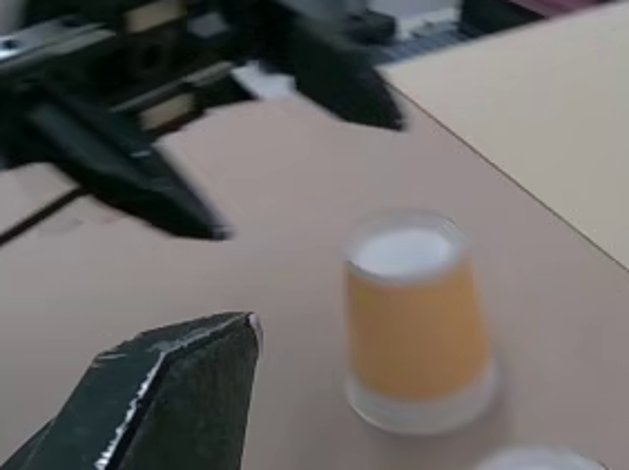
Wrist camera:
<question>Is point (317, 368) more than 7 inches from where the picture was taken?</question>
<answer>Yes.</answer>
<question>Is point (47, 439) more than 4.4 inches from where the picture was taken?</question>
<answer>No.</answer>
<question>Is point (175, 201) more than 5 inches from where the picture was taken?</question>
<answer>Yes.</answer>
